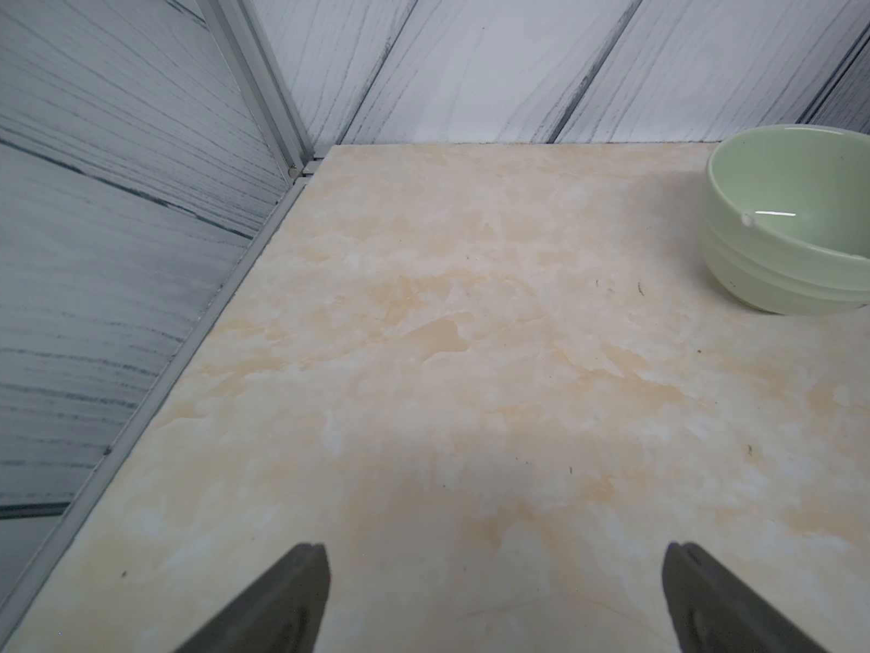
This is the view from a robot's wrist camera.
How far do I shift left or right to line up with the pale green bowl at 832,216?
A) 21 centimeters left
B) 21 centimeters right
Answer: B
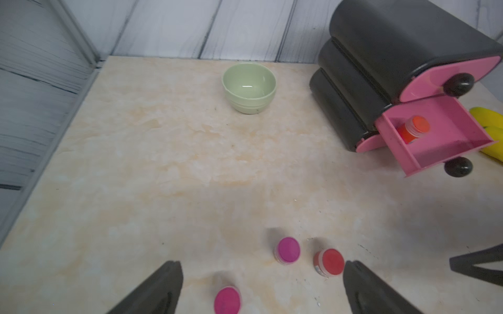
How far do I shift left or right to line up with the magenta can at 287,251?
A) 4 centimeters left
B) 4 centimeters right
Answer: B
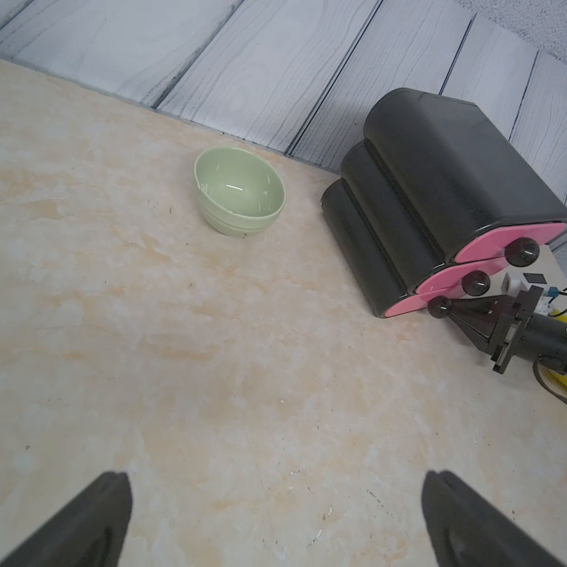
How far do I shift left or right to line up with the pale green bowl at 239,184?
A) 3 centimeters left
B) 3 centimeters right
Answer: A
